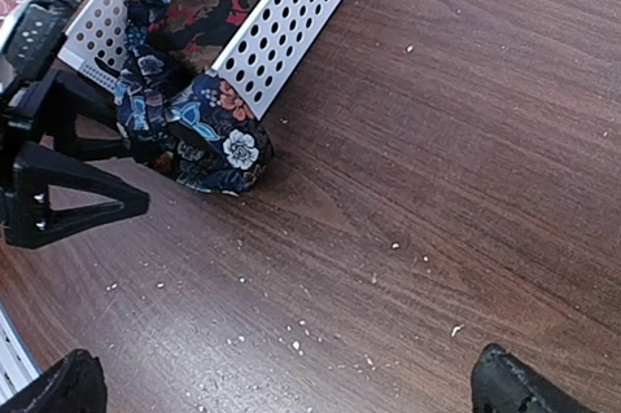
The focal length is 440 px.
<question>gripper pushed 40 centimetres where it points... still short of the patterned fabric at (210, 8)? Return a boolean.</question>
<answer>false</answer>
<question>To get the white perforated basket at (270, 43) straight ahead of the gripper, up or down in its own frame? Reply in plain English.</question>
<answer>In gripper coordinates, pointing straight at the white perforated basket at (270, 43) requires the gripper to move up.</answer>
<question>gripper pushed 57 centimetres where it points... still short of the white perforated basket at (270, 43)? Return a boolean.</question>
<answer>false</answer>
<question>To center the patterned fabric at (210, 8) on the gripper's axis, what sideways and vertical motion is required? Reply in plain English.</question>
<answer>The alignment correction needed for the patterned fabric at (210, 8) in the gripper frame is 2.0 inches left and 2.1 inches up.</answer>
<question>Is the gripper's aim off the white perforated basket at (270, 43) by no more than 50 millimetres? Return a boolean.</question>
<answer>true</answer>
